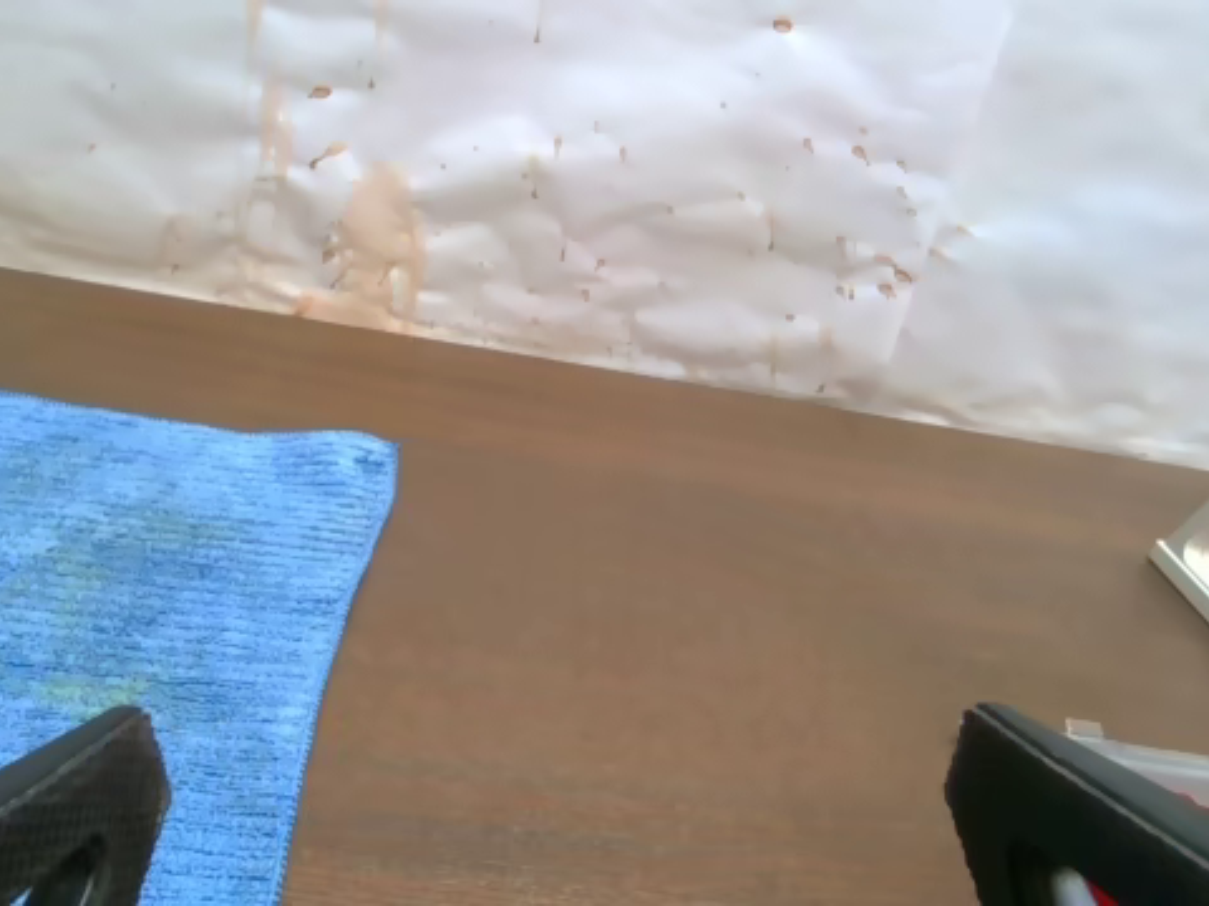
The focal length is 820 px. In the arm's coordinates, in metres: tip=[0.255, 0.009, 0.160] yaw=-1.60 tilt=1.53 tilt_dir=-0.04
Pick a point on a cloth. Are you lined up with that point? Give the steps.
Cloth: at (36, 562)
Going straight down, the gripper lands: below the picture
Gap right in the picture ≈ -0.196 m
Gap up in the picture ≈ 0.192 m
Picture right, in the arm's axes = (cos(yaw), sin(yaw)) = (cos(-1.60), sin(-1.60)) = (-0.029, -1.000)
Picture up, in the arm's axes = (-sin(yaw), cos(yaw)) = (1.000, -0.029)
Move = gap right * picture right + gap up * picture up = -0.196 * (-0.029, -1.000) + 0.192 * (1.000, -0.029) = (0.198, 0.190) m
New position = tip + move = (0.255, 0.009) + (0.198, 0.190) = (0.453, 0.199) m
Distance to move = sqrt(0.198^2 + 0.190^2) = 0.274 m
Lined up (within 0.02 m)? 0.274 >= 0.02, so no
